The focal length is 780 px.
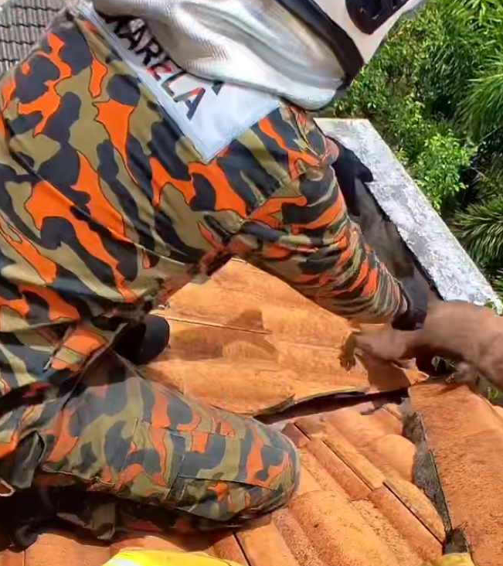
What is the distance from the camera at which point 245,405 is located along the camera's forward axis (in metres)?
2.36

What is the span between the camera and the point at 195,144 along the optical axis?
56.4 inches

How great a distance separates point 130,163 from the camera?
1.48 m

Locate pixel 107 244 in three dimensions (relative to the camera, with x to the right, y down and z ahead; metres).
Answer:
(-0.28, -0.08, 1.56)

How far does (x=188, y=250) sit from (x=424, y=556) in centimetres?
96

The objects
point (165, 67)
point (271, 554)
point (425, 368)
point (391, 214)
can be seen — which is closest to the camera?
point (165, 67)

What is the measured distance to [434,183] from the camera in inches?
290

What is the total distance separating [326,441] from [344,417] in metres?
0.16

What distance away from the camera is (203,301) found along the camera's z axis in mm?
2821

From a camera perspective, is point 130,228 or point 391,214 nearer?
point 130,228

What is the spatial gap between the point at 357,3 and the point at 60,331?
89 centimetres

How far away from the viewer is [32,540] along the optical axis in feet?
6.25

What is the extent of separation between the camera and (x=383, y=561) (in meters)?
1.83

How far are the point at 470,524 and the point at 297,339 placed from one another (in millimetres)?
1086

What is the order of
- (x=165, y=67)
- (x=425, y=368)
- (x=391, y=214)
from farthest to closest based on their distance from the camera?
(x=391, y=214), (x=425, y=368), (x=165, y=67)

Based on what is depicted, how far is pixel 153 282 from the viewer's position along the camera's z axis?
1643 mm

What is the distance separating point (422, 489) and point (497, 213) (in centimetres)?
468

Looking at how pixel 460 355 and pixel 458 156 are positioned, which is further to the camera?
pixel 458 156

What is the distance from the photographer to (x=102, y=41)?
149cm

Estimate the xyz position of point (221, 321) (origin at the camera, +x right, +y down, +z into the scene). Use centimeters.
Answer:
(-10, 13, 273)

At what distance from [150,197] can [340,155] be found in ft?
4.85

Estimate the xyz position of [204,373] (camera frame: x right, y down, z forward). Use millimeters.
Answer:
(-141, 275, 2441)

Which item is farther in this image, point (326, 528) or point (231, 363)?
point (231, 363)
